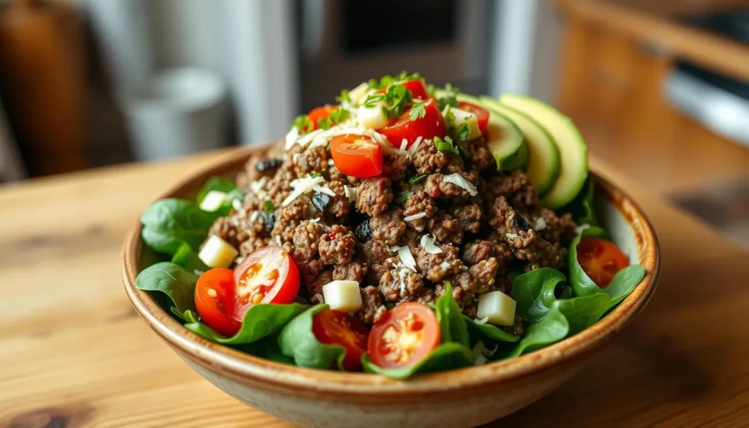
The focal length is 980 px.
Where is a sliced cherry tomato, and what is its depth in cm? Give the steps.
Pixel: (264, 280)
Edges: (229, 307), (292, 260)
Apparent size = √((292 - 229)² + (307 - 260)²) = 79 px
True size ≈ 3.0 cm
Depth = focal length × true size / apparent size = 980 × 3.0 / 79 = 37.2 cm
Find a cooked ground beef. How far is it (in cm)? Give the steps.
Pixel: (381, 224)
Edges: (219, 218), (573, 236)
Apparent size = √((573 - 219)² + (236 - 218)²) = 354 px
True size ≈ 13.7 cm
Depth = focal length × true size / apparent size = 980 × 13.7 / 354 = 37.9 cm
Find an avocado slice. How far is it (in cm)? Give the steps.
Pixel: (564, 145)
Edges: (534, 98), (578, 192)
Apparent size = √((578 - 534)² + (192 - 98)²) = 104 px
True size ≈ 4.5 cm
Depth = focal length × true size / apparent size = 980 × 4.5 / 104 = 42.4 cm
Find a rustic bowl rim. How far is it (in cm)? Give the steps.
Pixel: (373, 381)
Edges: (152, 325), (646, 303)
Apparent size = √((646 - 152)² + (325 - 303)²) = 494 px
True size ≈ 16.3 cm
Depth = focal length × true size / apparent size = 980 × 16.3 / 494 = 32.3 cm
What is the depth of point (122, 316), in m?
0.44
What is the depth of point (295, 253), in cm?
37.8
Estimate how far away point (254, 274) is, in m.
0.37
